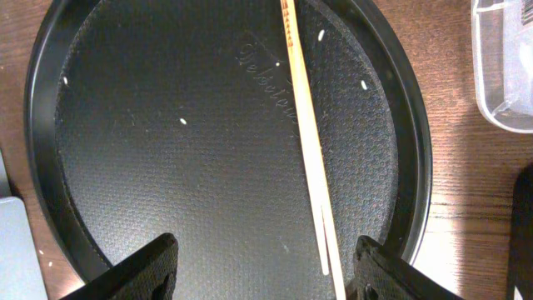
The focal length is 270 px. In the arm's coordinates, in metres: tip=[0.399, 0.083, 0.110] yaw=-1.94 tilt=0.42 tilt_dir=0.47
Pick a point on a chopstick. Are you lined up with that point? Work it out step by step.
Chopstick: pixel (311, 149)
Spot straight below the gripper: (311, 176)
Offset right in the picture ≈ 0.000 m
Offset up in the picture ≈ 0.019 m
Picture right, in the arm's axes = (cos(yaw), sin(yaw)) = (cos(-1.94), sin(-1.94)) = (-0.361, -0.933)
Picture up, in the arm's axes = (-sin(yaw), cos(yaw)) = (0.933, -0.361)
Move = offset right * picture right + offset up * picture up = 0.000 * (-0.361, -0.933) + 0.019 * (0.933, -0.361) = (0.018, -0.007) m
New position = tip + move = (0.399, 0.083) + (0.018, -0.007) = (0.417, 0.076) m
Distance to move = sqrt(0.018^2 + (-0.007)^2) = 0.019 m
Lined up (within 0.02 m)? 0.019 < 0.02, so yes
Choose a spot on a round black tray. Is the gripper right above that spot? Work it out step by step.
Round black tray: pixel (69, 176)
Spot straight below the gripper: (311, 176)
Offset right in the picture ≈ -0.260 m
Offset up in the picture ≈ -0.024 m
Picture right, in the arm's axes = (cos(yaw), sin(yaw)) = (cos(-1.94), sin(-1.94)) = (-0.361, -0.933)
Picture up, in the arm's axes = (-sin(yaw), cos(yaw)) = (0.933, -0.361)
Move = offset right * picture right + offset up * picture up = -0.260 * (-0.361, -0.933) + (-0.024) * (0.933, -0.361) = (0.071, 0.251) m
New position = tip + move = (0.399, 0.083) + (0.071, 0.251) = (0.470, 0.334) m
Distance to move = sqrt(0.071^2 + 0.251^2) = 0.261 m
Lined up (within 0.02 m)? 0.261 >= 0.02, so no
